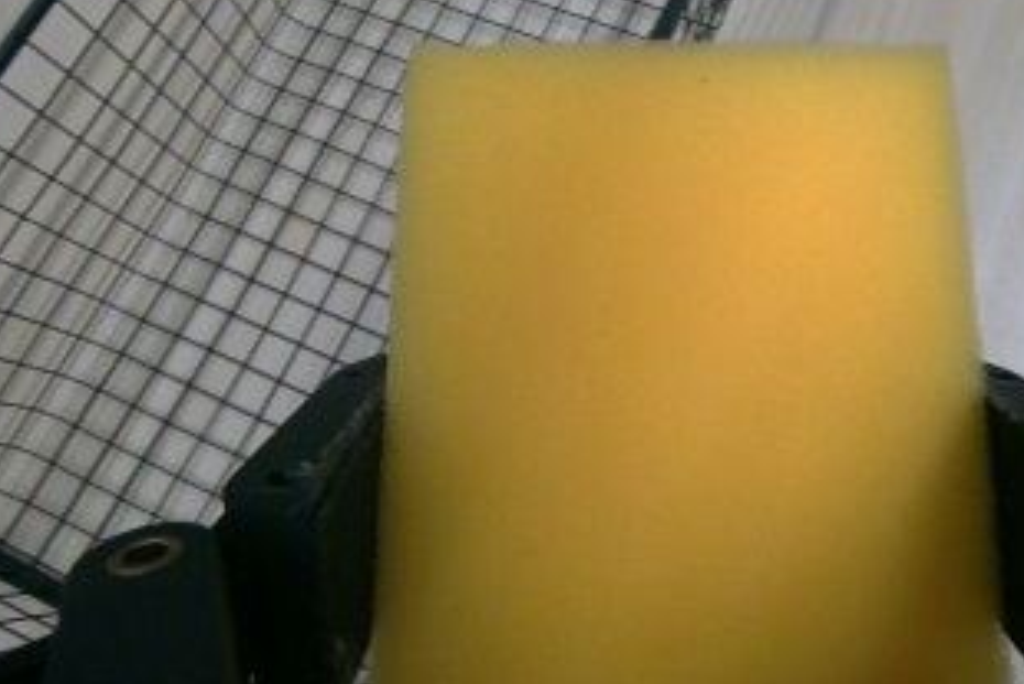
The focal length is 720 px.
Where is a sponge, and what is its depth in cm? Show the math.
Location: (682, 398)
Opposite edges: (388, 394), (979, 394)
Apparent size = 979 - 388 = 591 px
Real size ≈ 6.6 cm
Distance = focal length × real size / apparent size = 720 × 6.6 / 591 = 8.0 cm
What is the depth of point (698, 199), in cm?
8.0
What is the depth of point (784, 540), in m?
0.07
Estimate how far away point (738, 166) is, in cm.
8.1
